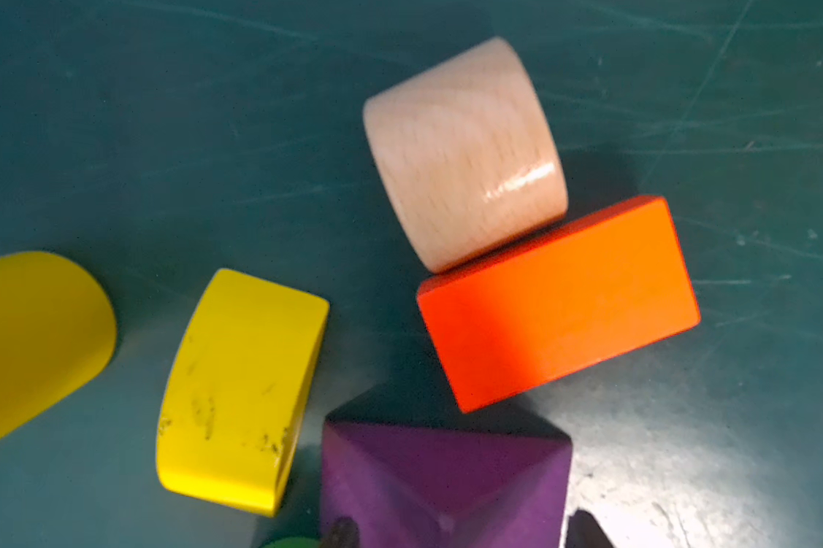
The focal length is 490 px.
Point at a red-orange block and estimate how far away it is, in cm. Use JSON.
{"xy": [583, 294], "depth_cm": 9.6}
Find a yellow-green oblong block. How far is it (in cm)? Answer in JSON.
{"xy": [247, 352], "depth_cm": 10.1}
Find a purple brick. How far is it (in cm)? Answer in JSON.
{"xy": [452, 500], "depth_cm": 9.1}
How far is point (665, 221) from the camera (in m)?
0.093
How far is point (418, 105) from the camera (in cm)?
9.0
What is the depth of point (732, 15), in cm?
9.9
